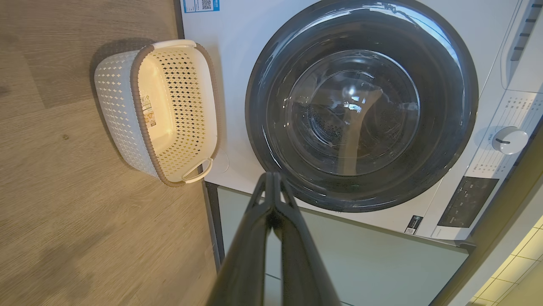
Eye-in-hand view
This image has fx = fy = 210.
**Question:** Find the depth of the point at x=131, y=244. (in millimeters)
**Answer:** Looks like 571mm.

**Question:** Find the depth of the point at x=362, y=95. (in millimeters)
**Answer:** Looks like 504mm.

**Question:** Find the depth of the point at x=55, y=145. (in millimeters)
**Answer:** Looks like 371mm.

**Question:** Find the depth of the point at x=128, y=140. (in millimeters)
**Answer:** Looks like 388mm.

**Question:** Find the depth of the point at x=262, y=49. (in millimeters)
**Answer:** Looks like 479mm.

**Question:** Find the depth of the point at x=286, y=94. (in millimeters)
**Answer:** Looks like 529mm.

